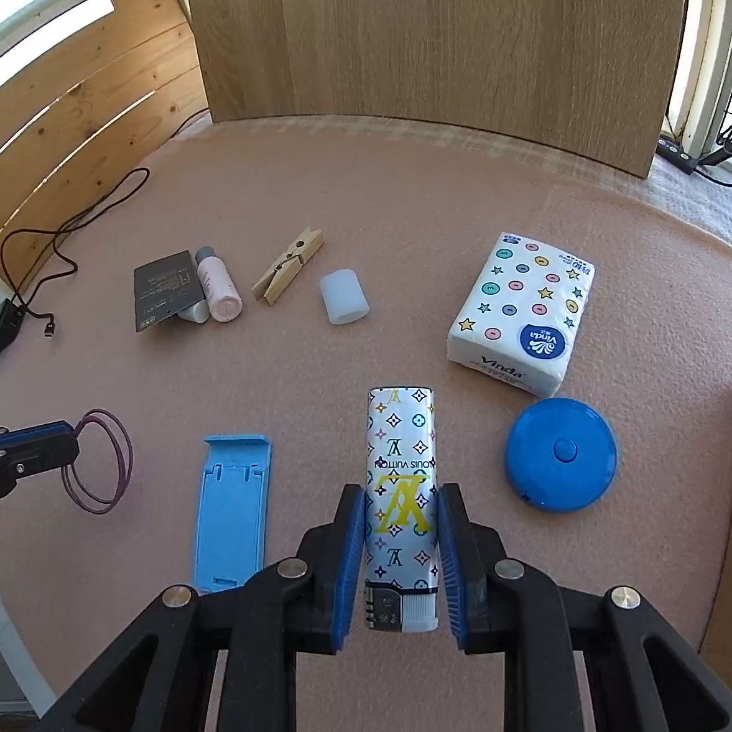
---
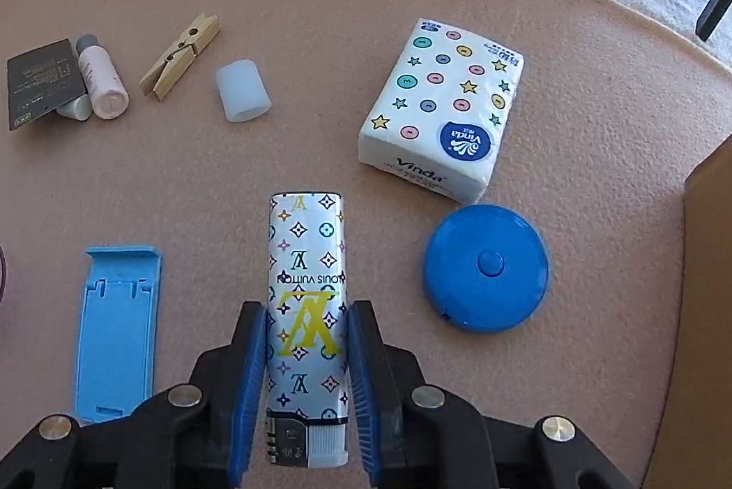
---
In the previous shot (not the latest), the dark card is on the left.
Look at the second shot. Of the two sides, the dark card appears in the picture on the left.
